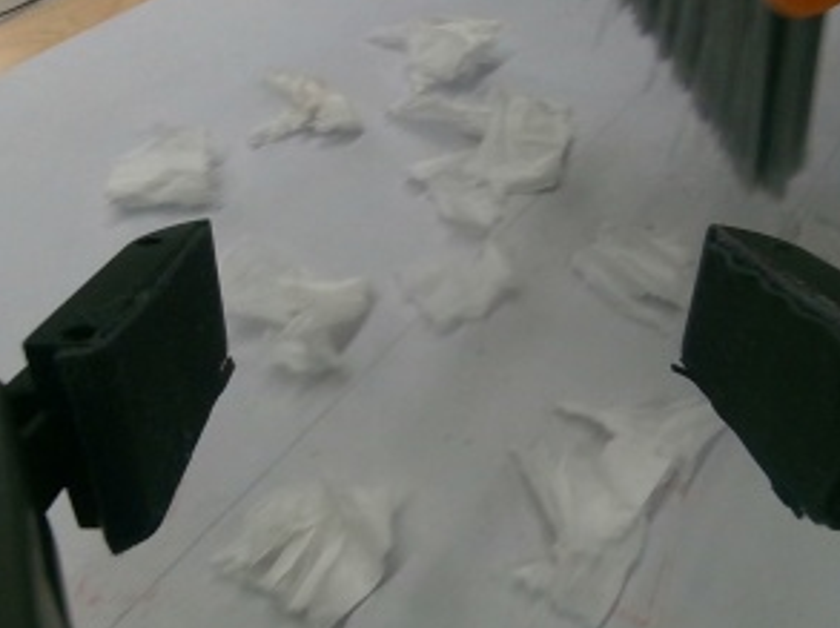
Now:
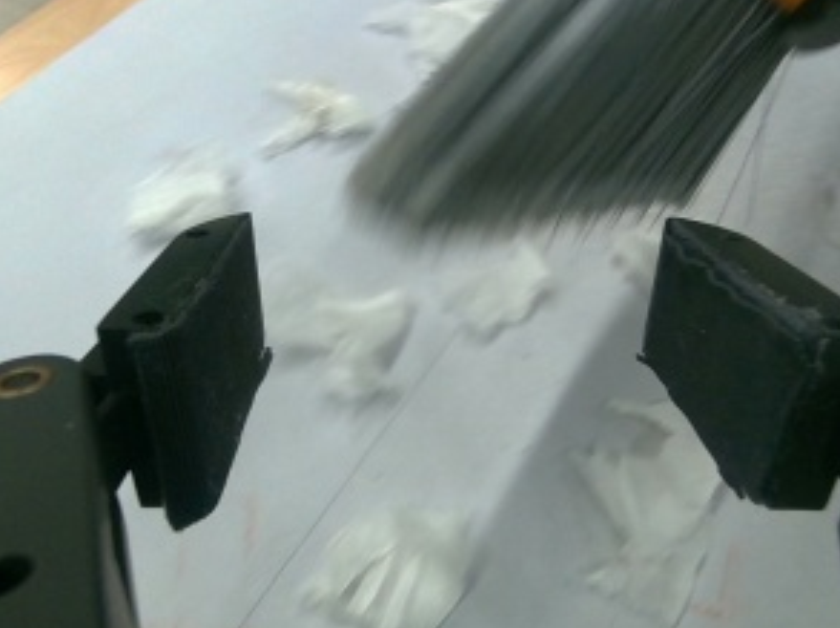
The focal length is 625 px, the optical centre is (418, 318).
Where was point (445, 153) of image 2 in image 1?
moved
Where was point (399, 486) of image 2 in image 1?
[335, 463]
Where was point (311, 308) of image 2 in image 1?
[273, 284]
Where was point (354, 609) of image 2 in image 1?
[268, 580]
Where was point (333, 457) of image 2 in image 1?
[273, 429]
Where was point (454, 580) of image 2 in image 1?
[376, 561]
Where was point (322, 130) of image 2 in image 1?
[311, 125]
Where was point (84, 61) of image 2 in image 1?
[92, 43]
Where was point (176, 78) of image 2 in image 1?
[178, 67]
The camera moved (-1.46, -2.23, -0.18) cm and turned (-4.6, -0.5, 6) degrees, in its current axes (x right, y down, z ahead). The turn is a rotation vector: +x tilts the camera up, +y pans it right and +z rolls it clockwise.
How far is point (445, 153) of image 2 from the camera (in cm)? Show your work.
Match in image 1: it moved, so can't triangulate
Depth by eye ≈ 11.7 cm
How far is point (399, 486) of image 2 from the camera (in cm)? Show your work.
Match in image 1: (335, 463)
Lens distortion: small
With the camera's turn undone = (335, 463) rotated by (4.6, 0.5, -6) degrees = (355, 418)
Parallax in y = 418 - 486 = -68 px
Pixels from centre = 418 - 318 = 100 px
Depth = (focal length × move down - pixels from centre × move ahead) / parallax = (625 × (-2.23) - 100 × (-0.18)) / (-68) = (-1393.75 - (-18)) / (-68) = -1375.75 / (-68) = 20.2 cm
